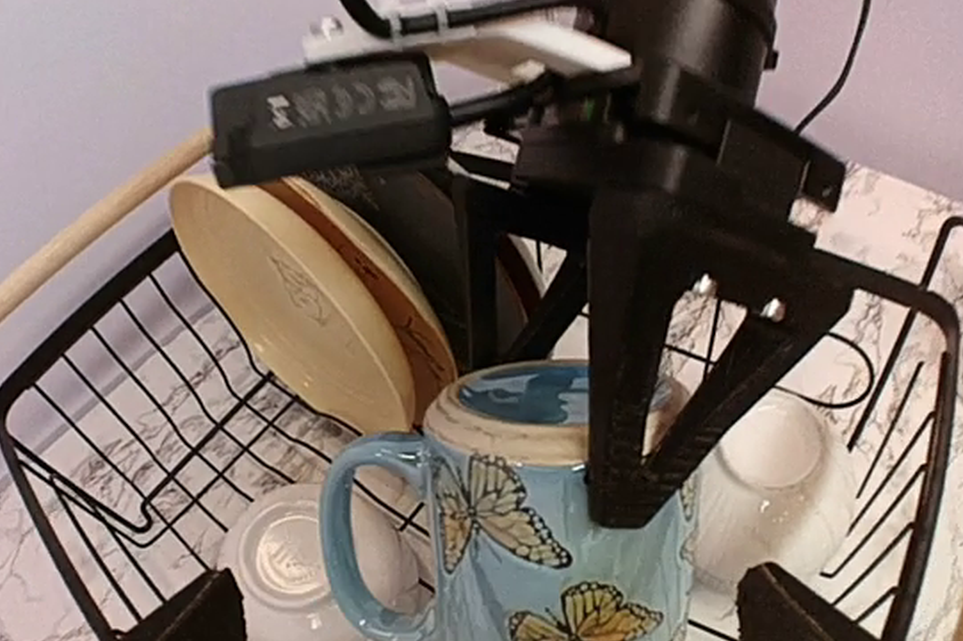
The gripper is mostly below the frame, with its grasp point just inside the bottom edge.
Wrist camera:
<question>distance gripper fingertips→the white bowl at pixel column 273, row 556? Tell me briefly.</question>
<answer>Estimated at 215 mm.</answer>
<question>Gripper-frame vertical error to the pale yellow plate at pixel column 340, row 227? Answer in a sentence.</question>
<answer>Go 8 mm up.</answer>
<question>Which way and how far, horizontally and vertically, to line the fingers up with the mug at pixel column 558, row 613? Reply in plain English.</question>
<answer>18 mm to the right and 47 mm down in the gripper's frame.</answer>
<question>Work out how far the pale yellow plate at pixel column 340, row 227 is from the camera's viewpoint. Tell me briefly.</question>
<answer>Around 265 mm.</answer>
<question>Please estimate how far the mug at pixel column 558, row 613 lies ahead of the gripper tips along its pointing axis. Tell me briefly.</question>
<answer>Still 33 mm.</answer>
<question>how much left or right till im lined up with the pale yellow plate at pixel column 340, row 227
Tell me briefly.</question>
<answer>About 67 mm to the left, I think.</answer>
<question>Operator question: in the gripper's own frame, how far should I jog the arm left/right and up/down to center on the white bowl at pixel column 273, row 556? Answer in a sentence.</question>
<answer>In the gripper's own frame, pointing the fingers straight at the white bowl at pixel column 273, row 556 calls for a shift of 106 mm to the left and 138 mm down.</answer>
